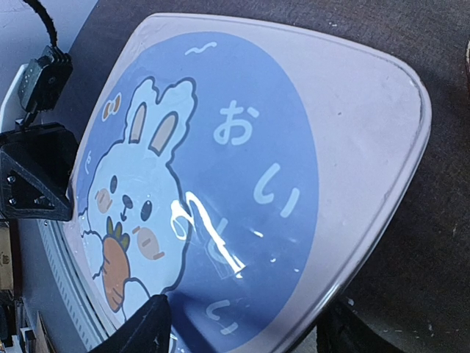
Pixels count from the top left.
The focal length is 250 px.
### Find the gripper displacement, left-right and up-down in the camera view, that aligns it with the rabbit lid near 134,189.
For a straight-on approach to the rabbit lid near 134,189, shift the end effector 5.1 centimetres to the left and 3.6 centimetres up.

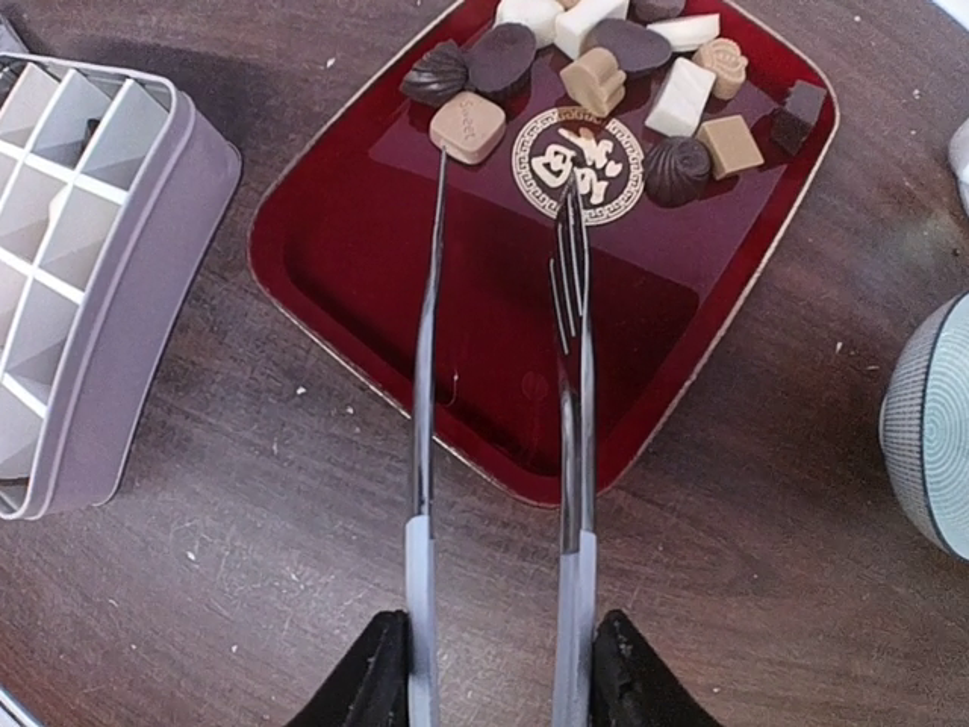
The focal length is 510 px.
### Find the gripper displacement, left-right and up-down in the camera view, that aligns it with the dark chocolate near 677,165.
For a straight-on approach to the dark chocolate near 677,165, shift the end effector 7.0 centimetres to the right and 8.3 centimetres up.

